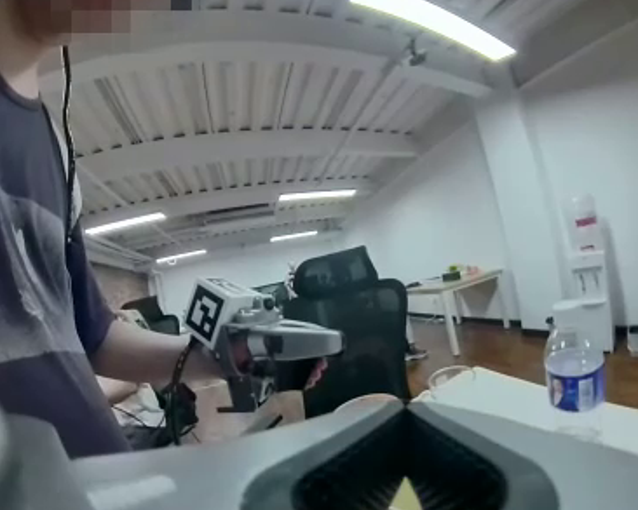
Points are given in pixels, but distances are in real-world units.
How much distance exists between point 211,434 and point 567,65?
466.5 cm

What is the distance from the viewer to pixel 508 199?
213.2cm

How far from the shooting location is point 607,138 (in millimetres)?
1203

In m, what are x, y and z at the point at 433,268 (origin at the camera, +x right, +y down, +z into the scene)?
(1.692, 0.200, 3.685)

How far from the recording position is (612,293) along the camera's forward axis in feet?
4.243

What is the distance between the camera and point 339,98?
8.843 ft

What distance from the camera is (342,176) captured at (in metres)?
4.950

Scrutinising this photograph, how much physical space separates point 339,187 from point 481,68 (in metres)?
3.229

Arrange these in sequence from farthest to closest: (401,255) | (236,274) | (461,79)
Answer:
1. (236,274)
2. (401,255)
3. (461,79)

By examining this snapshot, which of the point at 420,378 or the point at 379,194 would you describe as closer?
the point at 420,378

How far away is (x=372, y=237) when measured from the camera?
5253 millimetres

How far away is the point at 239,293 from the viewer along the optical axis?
0.325m

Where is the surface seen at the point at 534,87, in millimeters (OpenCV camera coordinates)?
(1932, -1736, 1759)

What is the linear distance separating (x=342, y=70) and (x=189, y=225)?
4.122m

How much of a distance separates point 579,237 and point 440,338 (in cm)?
215.0

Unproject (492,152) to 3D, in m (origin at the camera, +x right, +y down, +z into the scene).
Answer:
(1.710, -1.125, 2.229)

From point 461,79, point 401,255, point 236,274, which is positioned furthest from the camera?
point 236,274

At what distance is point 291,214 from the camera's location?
5365mm

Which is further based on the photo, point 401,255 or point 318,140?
point 401,255

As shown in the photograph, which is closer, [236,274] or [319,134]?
[319,134]

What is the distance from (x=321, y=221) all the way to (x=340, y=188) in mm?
1220

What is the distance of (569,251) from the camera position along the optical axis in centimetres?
163.3

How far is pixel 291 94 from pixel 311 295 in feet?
7.625
